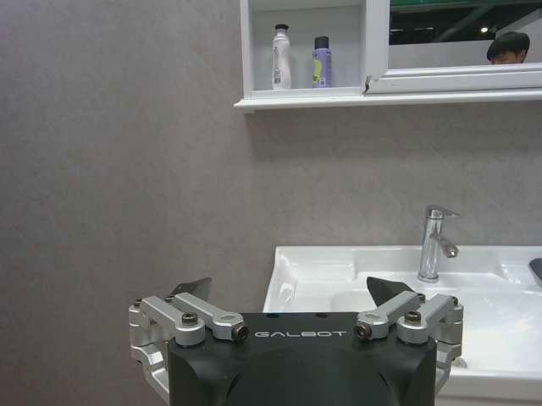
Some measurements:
- Which is nearer to us in this shot, the spot at (2,272) or the spot at (192,79)?
- The spot at (192,79).
- Is the spot at (413,39) at a shallower depth than the spot at (144,28)? Write 1 for yes and 0 for no.
- 1
- Say which is nearer to the lens: the spot at (121,246) or the spot at (428,128).
- The spot at (428,128).
